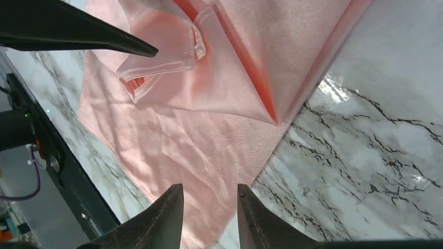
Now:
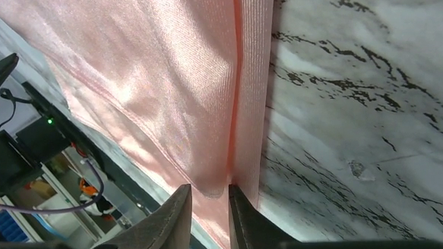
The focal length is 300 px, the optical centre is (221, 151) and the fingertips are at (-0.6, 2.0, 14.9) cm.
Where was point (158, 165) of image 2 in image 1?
[152, 177]
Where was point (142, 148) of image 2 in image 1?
[143, 161]
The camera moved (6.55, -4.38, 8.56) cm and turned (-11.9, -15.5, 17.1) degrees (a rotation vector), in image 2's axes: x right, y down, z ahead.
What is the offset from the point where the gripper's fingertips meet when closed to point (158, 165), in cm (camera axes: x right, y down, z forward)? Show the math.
In image 1: (152, 177)
Lens distortion: small
With the camera's turn undone = (152, 177) rotated by (11.9, 15.5, -17.1) degrees = (235, 122)
Shift in x = 235 - 158 = 77 px
Pixels from centre = 235 - 221 = 14 px
Depth = (focal length · move right - pixels from centre · move ahead) / shift = (300 · 6.55 - 14 · 8.56) / 77 = (1965 - 119.84) / 77 = 1845.16 / 77 = 24.0 cm
Right of the camera = (x - centre x) · depth / focal length = (158 - 221) · 24.0 / 300 = -5.0 cm
Down from the camera = (y - centre y) · depth / focal length = (165 - 151) · 24.0 / 300 = 1.1 cm
Offset = (right, down, depth) - fingertips = (-5.0, 1.1, 24.0) - (-0.6, 2.0, 14.9) = (-4.4, -0.9, 9.1) cm
Between the fingers? no
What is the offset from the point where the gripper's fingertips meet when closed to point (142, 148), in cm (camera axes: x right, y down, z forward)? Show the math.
In image 1: (143, 161)
Lens distortion: small
With the camera's turn undone = (143, 161) rotated by (11.9, 15.5, -17.1) degrees = (222, 110)
Shift in x = 222 - 142 = 80 px
Pixels from centre = 222 - 221 = 1 px
Depth = (focal length · move right - pixels from centre · move ahead) / shift = (300 · 6.55 - 1 · 8.56) / 80 = (1965 - 8.56) / 80 = 1956.44 / 80 = 24.5 cm
Right of the camera = (x - centre x) · depth / focal length = (142 - 221) · 24.5 / 300 = -6.5 cm
Down from the camera = (y - centre y) · depth / focal length = (148 - 151) · 24.5 / 300 = -0.2 cm
Offset = (right, down, depth) - fingertips = (-6.5, -0.2, 24.5) - (-0.6, 2.0, 14.9) = (-5.9, -2.2, 9.6) cm
Between the fingers? no
